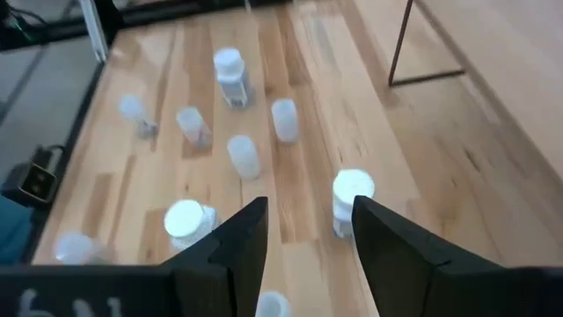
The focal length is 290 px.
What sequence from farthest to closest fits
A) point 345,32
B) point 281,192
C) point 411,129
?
1. point 345,32
2. point 411,129
3. point 281,192

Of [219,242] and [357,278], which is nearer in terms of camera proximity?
[219,242]

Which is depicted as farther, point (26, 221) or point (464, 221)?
point (26, 221)

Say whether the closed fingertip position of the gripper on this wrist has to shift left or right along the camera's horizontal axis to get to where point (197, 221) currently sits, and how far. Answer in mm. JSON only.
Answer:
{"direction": "left", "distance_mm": 94}

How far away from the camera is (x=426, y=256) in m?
0.061

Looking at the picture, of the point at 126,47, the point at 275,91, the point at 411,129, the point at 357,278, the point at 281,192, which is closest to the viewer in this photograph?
the point at 357,278

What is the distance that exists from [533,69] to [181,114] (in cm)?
38.1

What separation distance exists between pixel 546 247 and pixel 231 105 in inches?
17.08

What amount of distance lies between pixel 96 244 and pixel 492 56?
0.448 meters

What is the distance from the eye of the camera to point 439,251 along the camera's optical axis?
0.209 ft

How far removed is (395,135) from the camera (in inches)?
15.67

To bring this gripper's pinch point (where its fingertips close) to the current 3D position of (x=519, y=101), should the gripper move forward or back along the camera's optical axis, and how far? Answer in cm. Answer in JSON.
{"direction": "forward", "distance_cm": 11.4}

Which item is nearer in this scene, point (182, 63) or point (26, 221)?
point (26, 221)

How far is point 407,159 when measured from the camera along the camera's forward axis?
37.3 centimetres

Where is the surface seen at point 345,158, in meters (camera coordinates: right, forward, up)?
(0.081, 0.386, 0.002)

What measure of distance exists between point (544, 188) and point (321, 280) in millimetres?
281

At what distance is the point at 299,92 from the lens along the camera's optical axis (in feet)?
1.534

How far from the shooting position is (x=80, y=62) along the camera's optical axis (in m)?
0.605

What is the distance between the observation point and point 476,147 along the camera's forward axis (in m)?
0.371

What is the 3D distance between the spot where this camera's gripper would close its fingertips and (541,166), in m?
0.195

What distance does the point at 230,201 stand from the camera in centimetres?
37.3

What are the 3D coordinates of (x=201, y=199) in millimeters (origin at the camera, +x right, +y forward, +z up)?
(-110, 379, -52)

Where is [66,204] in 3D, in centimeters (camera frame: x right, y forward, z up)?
(-31.1, 40.2, -6.3)

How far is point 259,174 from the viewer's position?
0.390 metres

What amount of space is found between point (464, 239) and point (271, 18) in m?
0.539

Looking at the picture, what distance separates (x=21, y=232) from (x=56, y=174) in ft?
0.295

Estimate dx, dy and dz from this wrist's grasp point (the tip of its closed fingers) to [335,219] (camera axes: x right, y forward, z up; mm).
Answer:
(42, 190, -43)
